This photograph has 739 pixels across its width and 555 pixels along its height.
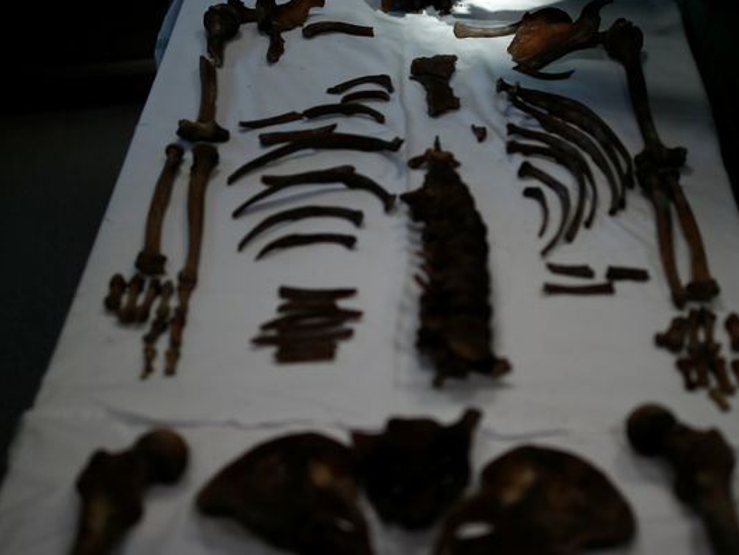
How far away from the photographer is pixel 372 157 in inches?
137

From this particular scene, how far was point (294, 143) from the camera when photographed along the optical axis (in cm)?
350

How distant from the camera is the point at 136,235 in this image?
314 cm

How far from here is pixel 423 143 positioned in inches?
138

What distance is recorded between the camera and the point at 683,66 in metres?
3.82

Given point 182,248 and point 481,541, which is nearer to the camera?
point 481,541

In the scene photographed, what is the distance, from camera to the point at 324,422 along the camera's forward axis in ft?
8.30

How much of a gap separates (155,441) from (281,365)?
412 millimetres

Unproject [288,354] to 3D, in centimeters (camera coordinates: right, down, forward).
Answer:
(-20, 19, 270)

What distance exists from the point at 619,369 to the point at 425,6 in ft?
6.97

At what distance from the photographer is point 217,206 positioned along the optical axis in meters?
3.27

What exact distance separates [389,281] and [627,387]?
2.39 feet

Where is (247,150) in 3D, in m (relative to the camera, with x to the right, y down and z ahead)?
(-0.40, -0.42, 3.52)

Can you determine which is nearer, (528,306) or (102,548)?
(102,548)

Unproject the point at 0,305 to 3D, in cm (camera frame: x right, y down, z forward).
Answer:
(-174, 13, 516)

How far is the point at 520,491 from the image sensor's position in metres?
2.31

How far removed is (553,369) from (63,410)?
3.91 feet

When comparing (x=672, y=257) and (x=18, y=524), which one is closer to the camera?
(x=18, y=524)

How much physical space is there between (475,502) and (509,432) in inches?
9.9

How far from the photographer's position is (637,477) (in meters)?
2.37

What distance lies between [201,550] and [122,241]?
1134 mm
